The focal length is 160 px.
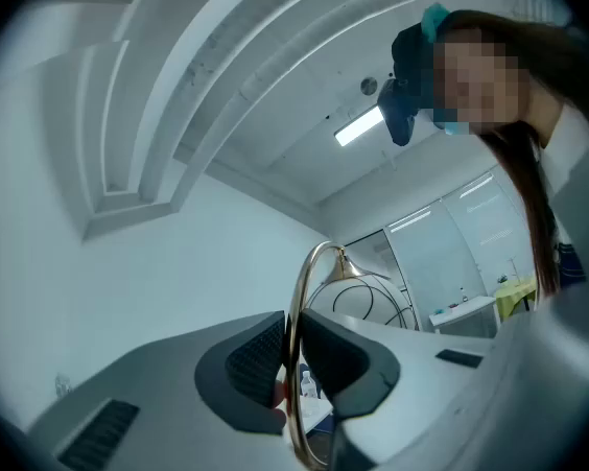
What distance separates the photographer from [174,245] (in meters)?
0.875

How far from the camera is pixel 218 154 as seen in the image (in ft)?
5.483

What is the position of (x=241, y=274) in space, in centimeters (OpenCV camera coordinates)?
(-40.9, 30.3, 117.7)

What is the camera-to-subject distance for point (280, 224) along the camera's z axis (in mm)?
1840

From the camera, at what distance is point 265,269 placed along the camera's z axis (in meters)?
1.379

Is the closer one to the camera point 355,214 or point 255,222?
point 255,222

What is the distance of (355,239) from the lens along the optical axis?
255.2 centimetres

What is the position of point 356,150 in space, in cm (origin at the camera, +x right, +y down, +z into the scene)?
(94.6, -128.3, 211.8)

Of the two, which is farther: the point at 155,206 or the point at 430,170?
the point at 430,170

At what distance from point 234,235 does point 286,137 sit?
1413 millimetres

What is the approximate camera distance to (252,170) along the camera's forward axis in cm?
202.8

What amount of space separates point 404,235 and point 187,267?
8.665 feet

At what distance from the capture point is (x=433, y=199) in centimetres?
180.8

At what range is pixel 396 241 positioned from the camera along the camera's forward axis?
2160 millimetres

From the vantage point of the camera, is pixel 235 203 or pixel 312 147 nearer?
pixel 235 203

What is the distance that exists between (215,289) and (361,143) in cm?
252.3

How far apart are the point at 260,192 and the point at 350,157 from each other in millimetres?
1490

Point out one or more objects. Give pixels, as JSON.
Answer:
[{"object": "globe", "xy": [363, 297]}]
